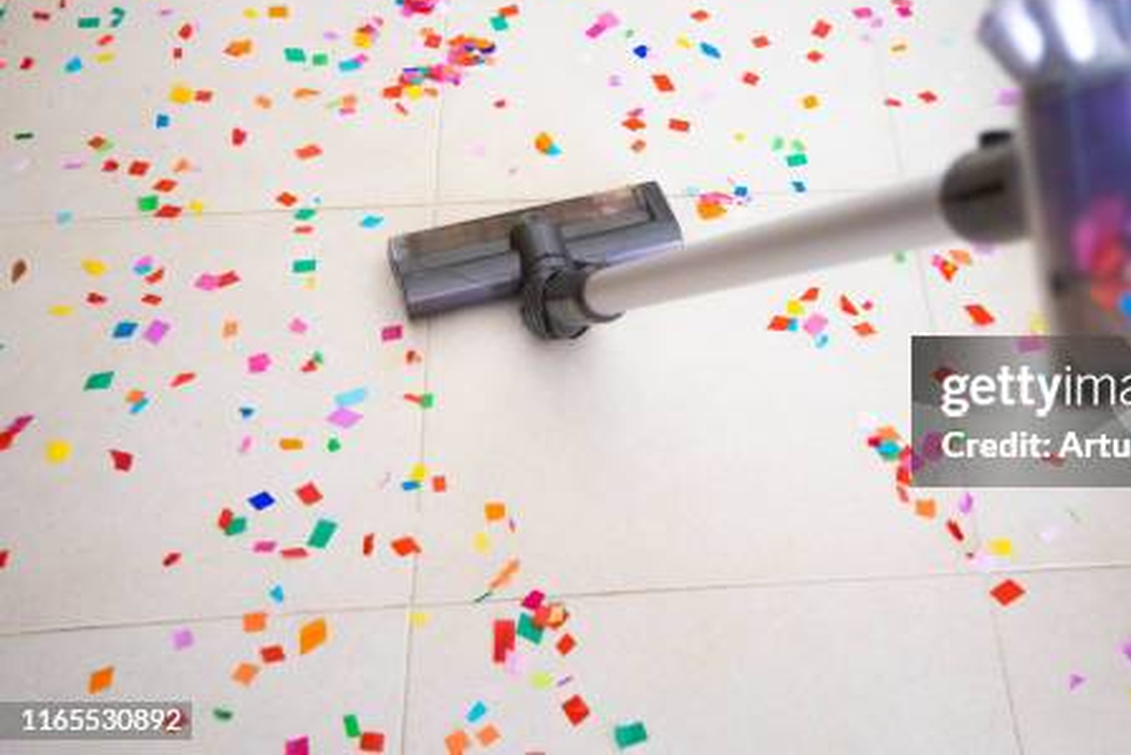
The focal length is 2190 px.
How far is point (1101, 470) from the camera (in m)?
1.841
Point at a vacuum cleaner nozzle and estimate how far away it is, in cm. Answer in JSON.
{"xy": [498, 253], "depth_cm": 192.4}
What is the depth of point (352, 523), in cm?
174.6
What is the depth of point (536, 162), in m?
2.073
